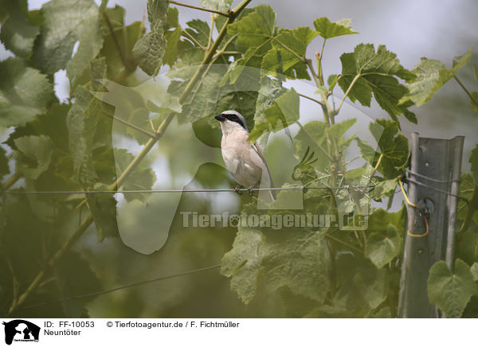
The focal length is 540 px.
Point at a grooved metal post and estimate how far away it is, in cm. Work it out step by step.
Location: (440, 219)
Opposite edges: (414, 317), (441, 139)
Size in the image = sqrt((441 - 414)^2 + (317 - 139)^2) = 180 px
True size: about 28.5 cm
Depth = focal length * true size / size in the image = 540 * 28.5 / 180 = 85.5 cm
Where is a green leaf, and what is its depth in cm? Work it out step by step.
Location: (82, 137)
Opposite edges: (80, 86), (85, 185)
Size in the image = sqrt((85 - 80)^2 + (185 - 86)^2) = 99 px
True size: about 17.4 cm
Depth = focal length * true size / size in the image = 540 * 17.4 / 99 = 94.9 cm
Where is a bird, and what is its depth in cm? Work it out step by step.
Location: (244, 155)
Opposite edges: (223, 111), (268, 203)
Size in the image = sqrt((268 - 223)^2 + (203 - 111)^2) = 102 px
True size: about 17.0 cm
Depth = focal length * true size / size in the image = 540 * 17.0 / 102 = 90.0 cm
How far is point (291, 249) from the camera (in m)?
0.853
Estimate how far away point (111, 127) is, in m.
0.942
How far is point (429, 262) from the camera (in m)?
0.850
